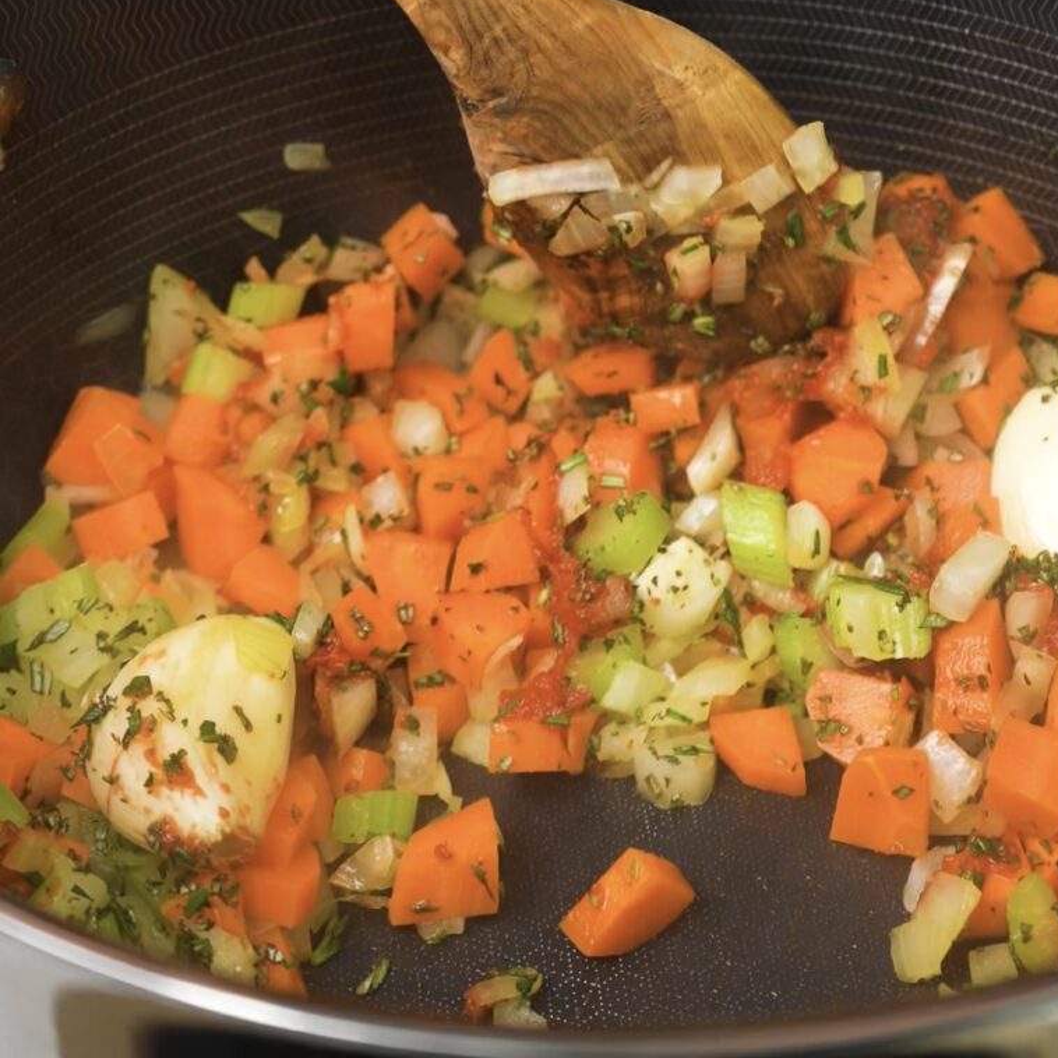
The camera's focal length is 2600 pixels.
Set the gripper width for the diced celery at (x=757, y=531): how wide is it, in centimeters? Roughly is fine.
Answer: 1cm.
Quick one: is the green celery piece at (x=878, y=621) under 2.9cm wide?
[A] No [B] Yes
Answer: B
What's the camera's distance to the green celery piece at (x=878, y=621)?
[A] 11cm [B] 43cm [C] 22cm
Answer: B
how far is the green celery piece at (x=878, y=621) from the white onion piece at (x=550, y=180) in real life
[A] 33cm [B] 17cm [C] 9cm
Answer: C
